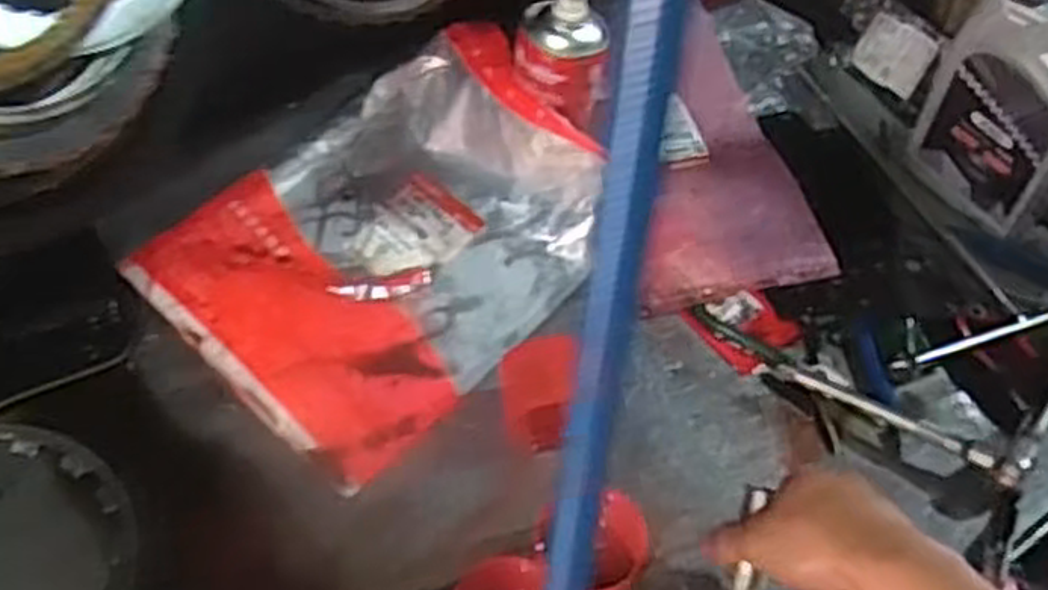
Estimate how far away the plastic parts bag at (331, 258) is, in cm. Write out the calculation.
Edges: (239, 399), (598, 143)
Physical size ≈ 32.9 cm
Apparent size = √((598 - 239)² + (399 - 143)²) = 441 px
Focal length ≈ 1080 px
Depth = focal length × physical size / apparent size = 1080 × 32.9 / 441 = 80.6 cm
